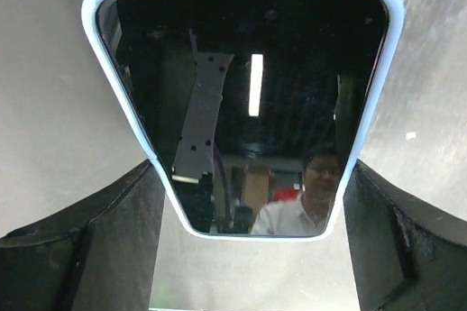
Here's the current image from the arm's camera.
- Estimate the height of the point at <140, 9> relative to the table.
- about 0.029m
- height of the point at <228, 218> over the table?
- about 0.028m
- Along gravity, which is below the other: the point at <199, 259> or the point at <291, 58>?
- the point at <199, 259>
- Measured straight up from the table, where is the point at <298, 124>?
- about 0.028m
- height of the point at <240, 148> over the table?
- about 0.027m
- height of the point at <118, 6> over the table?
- about 0.029m
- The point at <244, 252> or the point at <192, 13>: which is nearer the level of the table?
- the point at <244, 252>
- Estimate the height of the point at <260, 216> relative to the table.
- about 0.028m
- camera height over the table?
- about 0.102m
